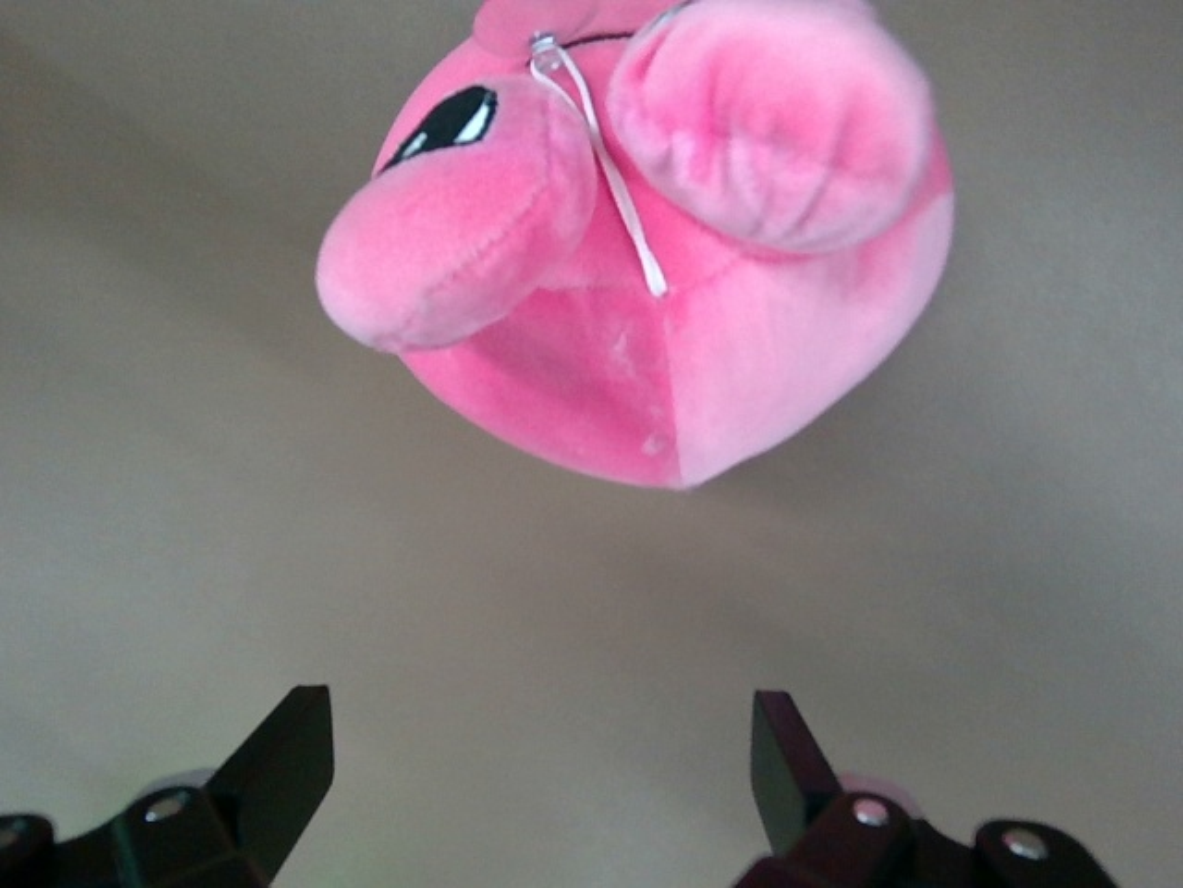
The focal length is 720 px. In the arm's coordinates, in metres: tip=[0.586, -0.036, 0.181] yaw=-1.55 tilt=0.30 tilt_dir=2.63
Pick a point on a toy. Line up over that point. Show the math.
Toy: at (642, 230)
Going straight down, the gripper lands at: (629, 431)
Error right in the picture ≈ 0.017 m
Error up in the picture ≈ 0.103 m
Picture right, in the arm's axes = (cos(yaw), sin(yaw)) = (cos(-1.55), sin(-1.55)) = (0.021, -1.000)
Picture up, in the arm's axes = (-sin(yaw), cos(yaw)) = (1.000, 0.021)
Move = error right × picture right + error up × picture up = 0.017 × (0.021, -1.000) + 0.103 × (1.000, 0.021) = (0.103, -0.015) m
New position = tip + move = (0.586, -0.036) + (0.103, -0.015) = (0.689, -0.051) m
Distance to move = √(0.103² + (-0.015)²) = 0.104 m
Lined up before the move (within 0.02 m)? 0.104 ≥ 0.02, so no
